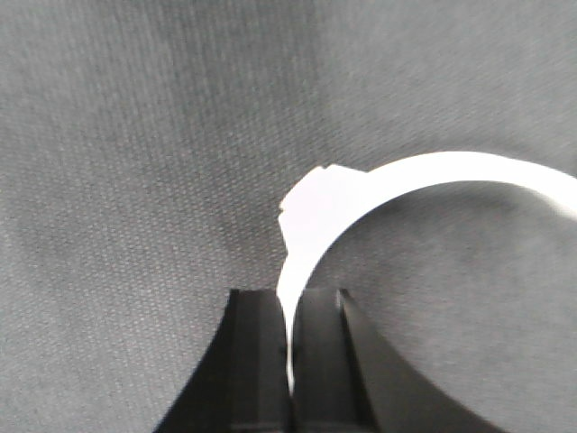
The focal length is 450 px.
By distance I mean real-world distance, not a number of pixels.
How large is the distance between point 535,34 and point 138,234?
138mm

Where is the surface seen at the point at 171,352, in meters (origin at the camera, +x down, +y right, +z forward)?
(0.053, -0.041, 0.162)

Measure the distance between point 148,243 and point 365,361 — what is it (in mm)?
97

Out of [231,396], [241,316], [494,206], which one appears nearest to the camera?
[231,396]

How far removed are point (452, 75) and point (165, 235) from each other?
105mm

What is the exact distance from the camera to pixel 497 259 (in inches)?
5.83

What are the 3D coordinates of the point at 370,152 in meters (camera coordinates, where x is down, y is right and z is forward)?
(-0.016, 0.027, 0.142)

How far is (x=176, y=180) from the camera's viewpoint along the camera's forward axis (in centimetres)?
14.7

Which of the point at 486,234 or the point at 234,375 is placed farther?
the point at 486,234

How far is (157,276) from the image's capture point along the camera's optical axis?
0.155 metres

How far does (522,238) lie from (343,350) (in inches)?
3.52

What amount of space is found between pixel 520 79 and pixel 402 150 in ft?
0.130

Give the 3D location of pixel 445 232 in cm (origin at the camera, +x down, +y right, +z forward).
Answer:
(1.0, 5.2, 14.7)

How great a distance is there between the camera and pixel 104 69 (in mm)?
140

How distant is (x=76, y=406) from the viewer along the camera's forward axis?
0.555 feet

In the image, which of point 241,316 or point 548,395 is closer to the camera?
point 241,316

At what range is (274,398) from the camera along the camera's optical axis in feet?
0.236

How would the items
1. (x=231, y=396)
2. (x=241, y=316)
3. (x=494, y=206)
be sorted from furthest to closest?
1. (x=494, y=206)
2. (x=241, y=316)
3. (x=231, y=396)

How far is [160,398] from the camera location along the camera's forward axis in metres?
0.166

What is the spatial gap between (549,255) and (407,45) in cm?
8.2

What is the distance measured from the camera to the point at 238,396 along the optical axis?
0.072m

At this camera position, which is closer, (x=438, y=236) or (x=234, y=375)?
(x=234, y=375)

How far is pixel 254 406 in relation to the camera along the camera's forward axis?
70mm
